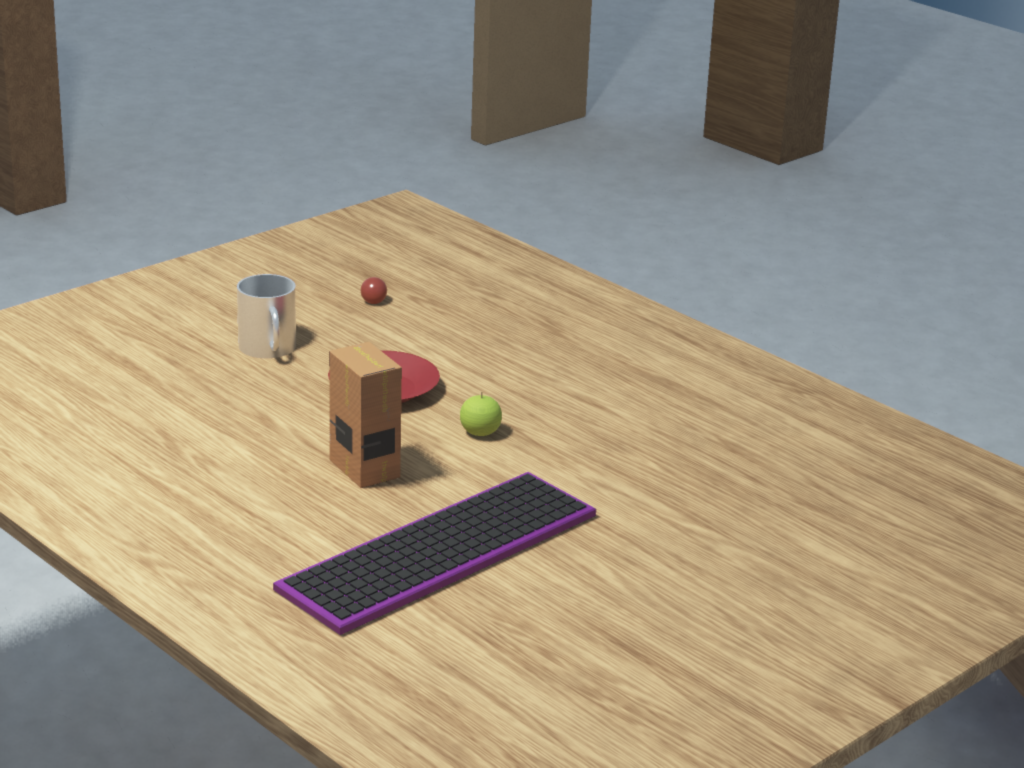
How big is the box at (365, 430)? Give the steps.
True size ≈ 19.3 cm
Endpoints: (365, 342), (365, 486)
Size in pixels = 486 - 342 = 144 px
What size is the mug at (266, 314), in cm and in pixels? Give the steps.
True size ≈ 13.3 cm
Endpoints: (266, 274), (266, 357)
Size in pixels = 357 - 274 = 83 px
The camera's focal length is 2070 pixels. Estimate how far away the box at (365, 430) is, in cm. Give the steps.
Depth = focal length * true size / size in pixels = 2070 * 19.3 / 144 = 277.4 cm
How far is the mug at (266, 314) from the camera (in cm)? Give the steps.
Depth = focal length * true size / size in pixels = 2070 * 13.3 / 83 = 331.7 cm
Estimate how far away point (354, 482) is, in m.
2.79
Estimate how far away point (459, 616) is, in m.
2.51
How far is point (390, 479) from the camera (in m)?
2.80
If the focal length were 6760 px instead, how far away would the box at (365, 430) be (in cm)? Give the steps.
Depth = focal length * true size / size in pixels = 6760 * 19.3 / 144 = 906.0 cm
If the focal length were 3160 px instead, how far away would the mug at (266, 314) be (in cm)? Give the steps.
Depth = focal length * true size / size in pixels = 3160 * 13.3 / 83 = 506.4 cm
